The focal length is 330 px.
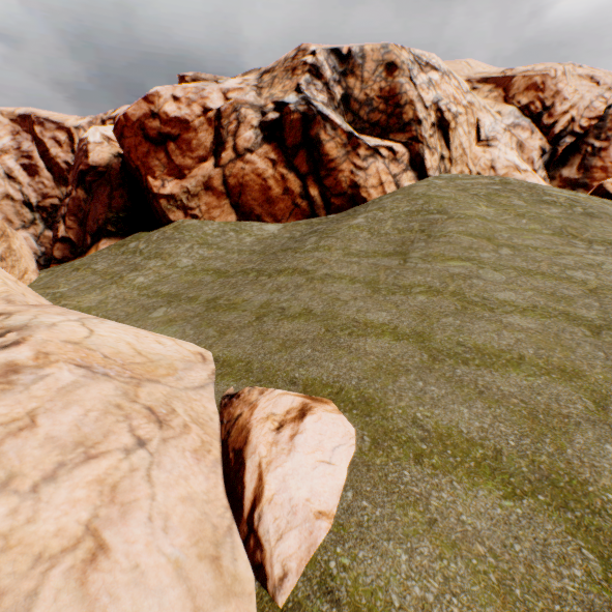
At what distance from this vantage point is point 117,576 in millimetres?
3680

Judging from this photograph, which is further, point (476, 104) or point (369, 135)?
point (476, 104)

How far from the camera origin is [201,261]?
68.9ft

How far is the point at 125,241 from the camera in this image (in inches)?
1047

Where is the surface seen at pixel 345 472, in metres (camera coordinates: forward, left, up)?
(5.32, -0.63, -2.68)

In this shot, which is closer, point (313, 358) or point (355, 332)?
point (313, 358)

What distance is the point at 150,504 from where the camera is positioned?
4.63 m

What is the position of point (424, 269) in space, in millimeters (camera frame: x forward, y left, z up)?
(13047, -4606, 1414)

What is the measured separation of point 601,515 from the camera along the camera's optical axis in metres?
4.45

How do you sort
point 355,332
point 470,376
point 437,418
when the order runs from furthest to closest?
point 355,332 → point 470,376 → point 437,418

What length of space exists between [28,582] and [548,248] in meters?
18.1

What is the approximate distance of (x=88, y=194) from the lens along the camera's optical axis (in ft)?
106

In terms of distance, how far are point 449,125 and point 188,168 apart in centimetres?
2284

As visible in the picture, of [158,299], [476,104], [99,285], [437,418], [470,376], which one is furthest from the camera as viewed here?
[476,104]

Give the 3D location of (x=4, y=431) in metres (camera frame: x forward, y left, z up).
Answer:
(4.95, 4.58, -1.90)

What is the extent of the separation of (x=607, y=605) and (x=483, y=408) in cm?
296

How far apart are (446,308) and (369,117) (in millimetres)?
23203

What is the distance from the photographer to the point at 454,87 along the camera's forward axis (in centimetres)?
3027

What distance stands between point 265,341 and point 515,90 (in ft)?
155

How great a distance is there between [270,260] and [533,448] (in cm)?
1436

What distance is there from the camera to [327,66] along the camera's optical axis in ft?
89.1

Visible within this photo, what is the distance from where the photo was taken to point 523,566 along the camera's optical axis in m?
4.05

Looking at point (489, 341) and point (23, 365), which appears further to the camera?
point (489, 341)
